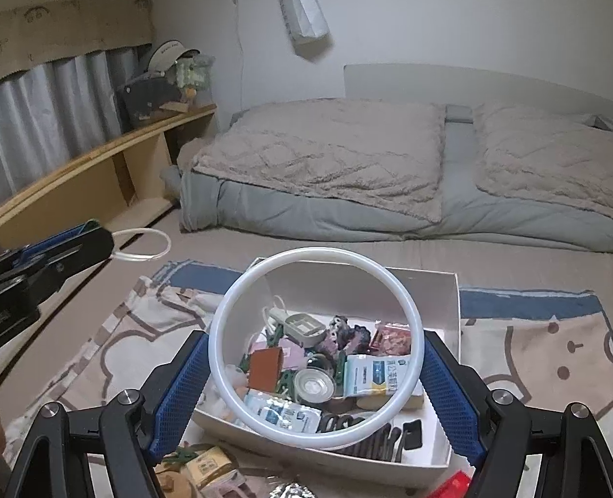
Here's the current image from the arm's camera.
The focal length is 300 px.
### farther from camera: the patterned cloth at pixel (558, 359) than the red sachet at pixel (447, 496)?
Yes

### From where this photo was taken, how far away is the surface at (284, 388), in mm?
That's 372 mm.

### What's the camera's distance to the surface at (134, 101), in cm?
Roughly 98.9 cm from the viewpoint.

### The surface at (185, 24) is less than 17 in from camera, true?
No

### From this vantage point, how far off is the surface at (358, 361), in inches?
The depth is 14.7 in.

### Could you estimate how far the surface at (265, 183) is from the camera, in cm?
It's about 78.8 cm away.

